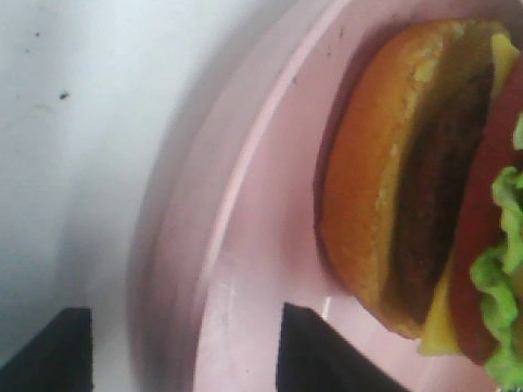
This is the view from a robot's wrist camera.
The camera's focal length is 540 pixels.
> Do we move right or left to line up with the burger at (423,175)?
right
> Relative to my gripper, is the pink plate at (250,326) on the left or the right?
right
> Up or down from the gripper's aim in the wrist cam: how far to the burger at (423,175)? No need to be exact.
1 inch up
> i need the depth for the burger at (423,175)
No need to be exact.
6 inches
